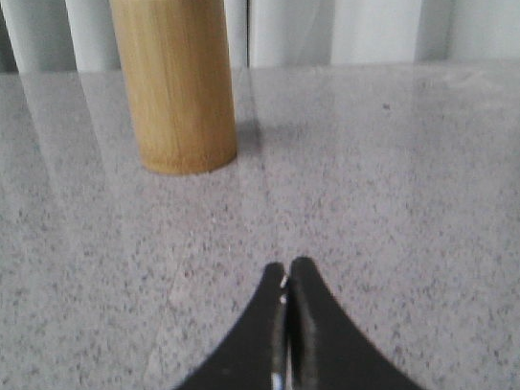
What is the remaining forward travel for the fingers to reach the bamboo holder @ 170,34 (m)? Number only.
0.226
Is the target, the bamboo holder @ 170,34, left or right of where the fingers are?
left
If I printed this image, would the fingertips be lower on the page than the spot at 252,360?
no
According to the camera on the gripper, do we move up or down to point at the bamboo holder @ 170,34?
up
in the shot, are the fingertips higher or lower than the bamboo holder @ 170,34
lower
